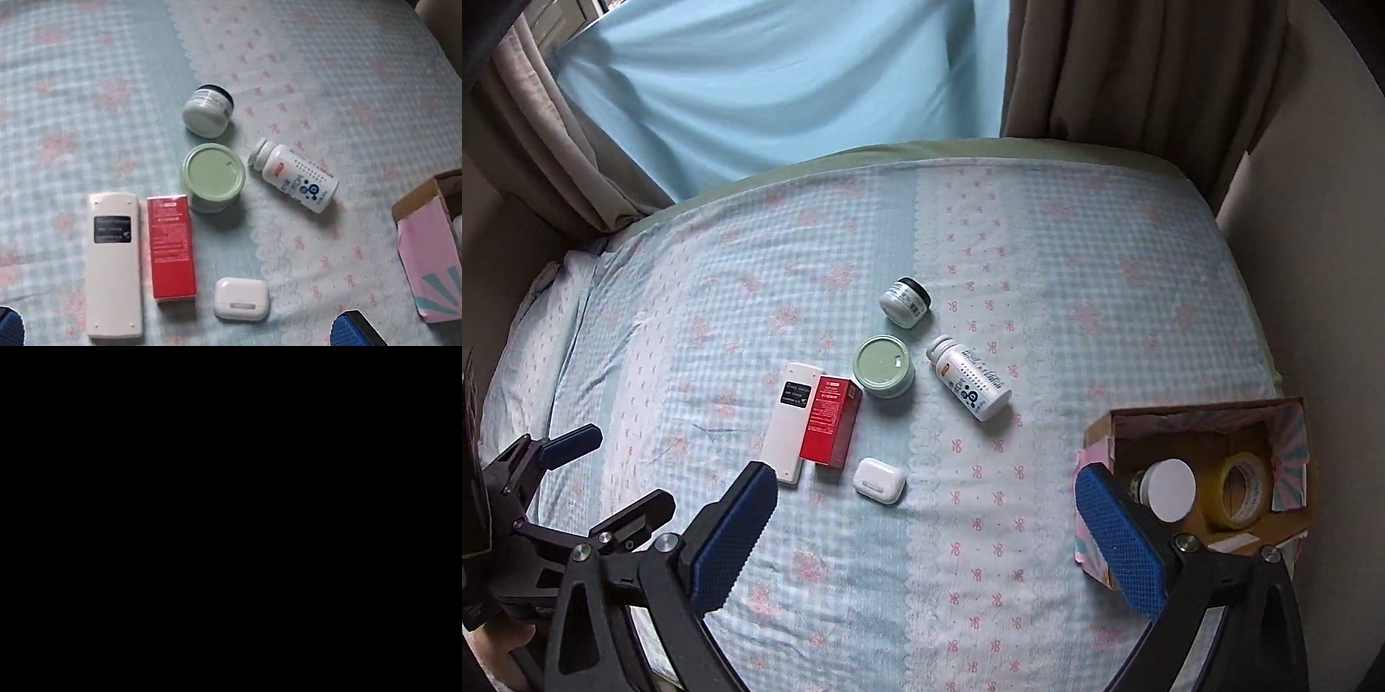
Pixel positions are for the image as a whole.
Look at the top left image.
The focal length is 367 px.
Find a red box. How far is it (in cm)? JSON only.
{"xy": [173, 247], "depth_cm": 35.7}
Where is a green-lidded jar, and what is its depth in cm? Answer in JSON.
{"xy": [213, 176], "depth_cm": 39.0}
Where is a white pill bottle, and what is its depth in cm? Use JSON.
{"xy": [293, 183], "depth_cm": 40.1}
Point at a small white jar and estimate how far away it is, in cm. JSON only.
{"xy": [207, 109], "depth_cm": 40.9}
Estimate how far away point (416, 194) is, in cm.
38.0
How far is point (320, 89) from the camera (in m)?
0.49
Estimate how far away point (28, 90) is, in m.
0.45
